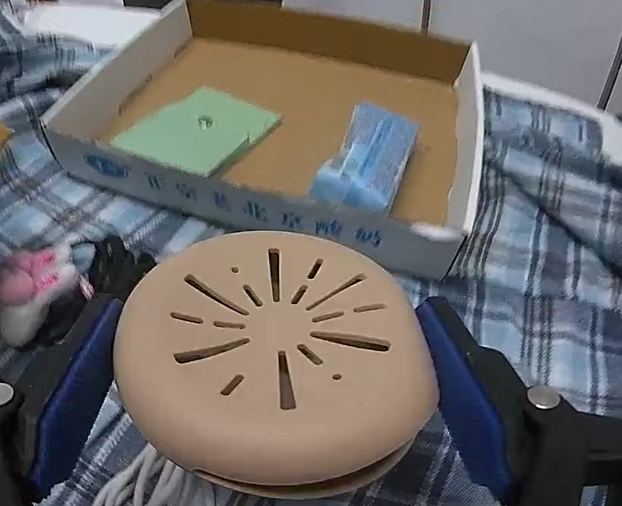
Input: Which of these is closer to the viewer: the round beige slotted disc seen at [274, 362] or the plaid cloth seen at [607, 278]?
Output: The round beige slotted disc
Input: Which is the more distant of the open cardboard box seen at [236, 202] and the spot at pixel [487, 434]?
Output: The open cardboard box seen at [236, 202]
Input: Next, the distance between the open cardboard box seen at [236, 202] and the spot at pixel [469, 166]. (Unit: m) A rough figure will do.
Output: 0.12 m
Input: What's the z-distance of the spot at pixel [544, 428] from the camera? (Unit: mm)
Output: 71 mm
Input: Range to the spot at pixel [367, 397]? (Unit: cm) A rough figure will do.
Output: 9 cm
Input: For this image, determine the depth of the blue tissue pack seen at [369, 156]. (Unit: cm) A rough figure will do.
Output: 24 cm
